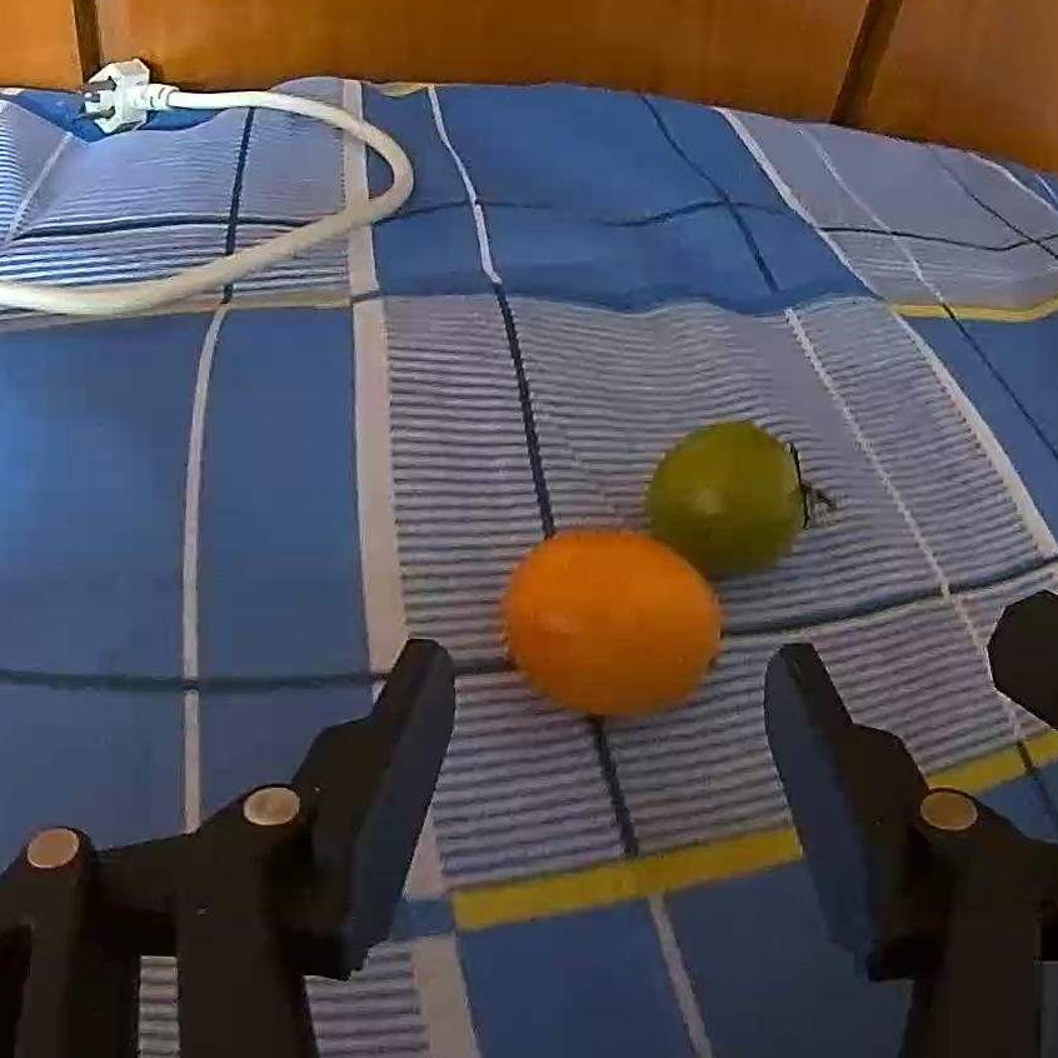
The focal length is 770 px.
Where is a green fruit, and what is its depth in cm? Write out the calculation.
Location: (727, 495)
Opposite edges: (668, 452), (790, 542)
Span in the image = sqrt((790 - 668)^2 + (542 - 452)^2) = 152 px
Real span: about 3.2 cm
Distance from the camera = focal length * real span / span in the image = 770 * 3.2 / 152 = 16.2 cm
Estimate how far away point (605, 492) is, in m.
0.178
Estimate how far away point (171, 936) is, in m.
0.063
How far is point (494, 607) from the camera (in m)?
0.153
